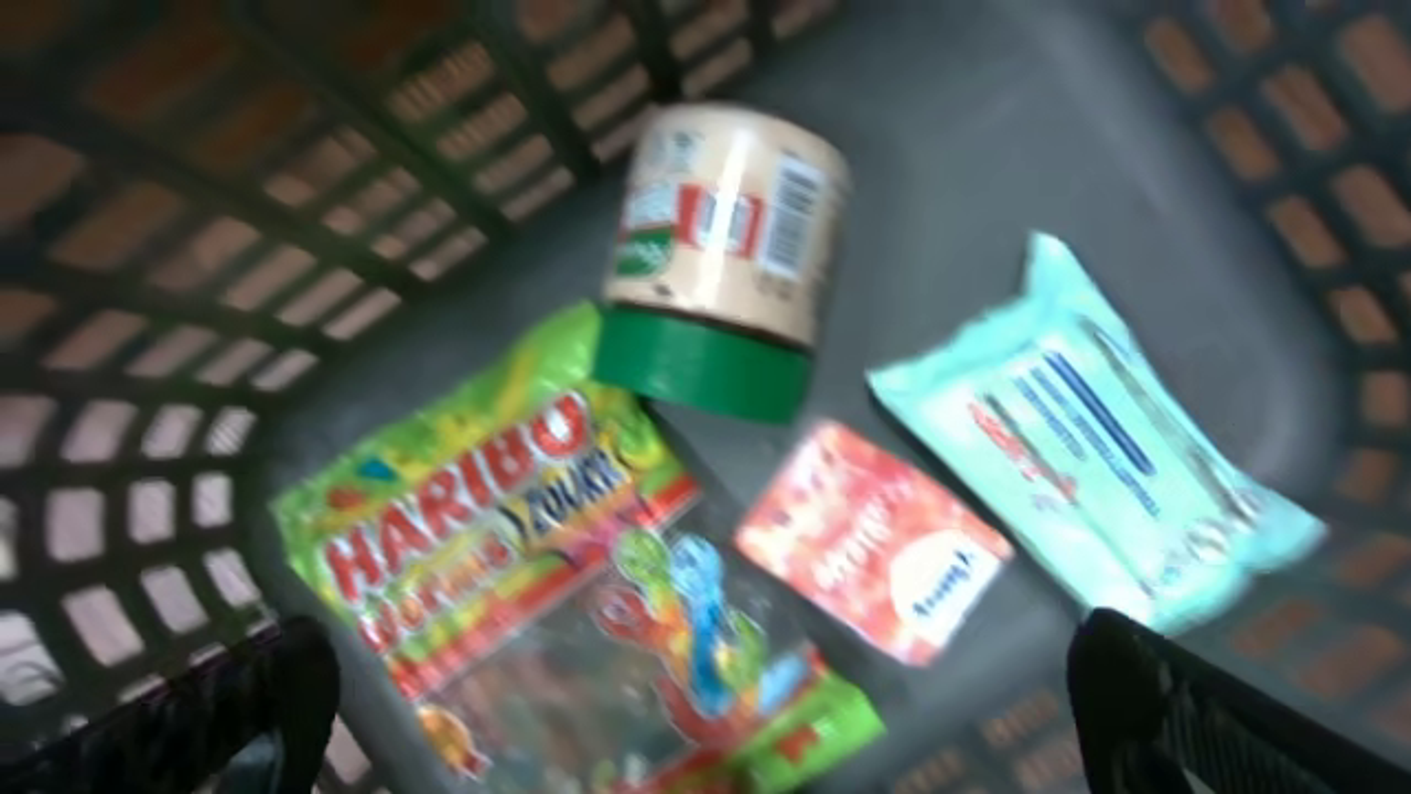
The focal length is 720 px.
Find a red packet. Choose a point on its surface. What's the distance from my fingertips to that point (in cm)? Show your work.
Where the fingertips would meet: at (700, 651), depth ≈ 9.5 cm
Red packet: at (871, 541), depth ≈ 23.1 cm
Forward = object depth - fingertip depth = 23.1 - 9.5 = 13.6 cm
Right of the fingertips ≈ 5.4 cm
Down from the fingertips ≈ 1.2 cm
Total distance = √(forward² + right² + down²) = √(13.6² + 5.4² + 1.2²) = 14.7 cm
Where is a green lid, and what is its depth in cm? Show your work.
Location: (702, 367)
Edge pixels: (600, 342), (806, 390)
Span in pixels = √((806 - 600)² + (390 - 342)²) = 212 px
True span ≈ 6.2 cm
Depth = focal length · true span / span in pixels = 720 · 6.2 / 212 = 21.1 cm
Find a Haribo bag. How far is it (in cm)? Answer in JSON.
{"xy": [508, 530], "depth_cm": 23.6}
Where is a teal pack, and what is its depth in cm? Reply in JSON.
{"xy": [1103, 442], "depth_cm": 22.2}
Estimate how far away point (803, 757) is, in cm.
23.7
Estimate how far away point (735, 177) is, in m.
0.191
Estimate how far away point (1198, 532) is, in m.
0.219
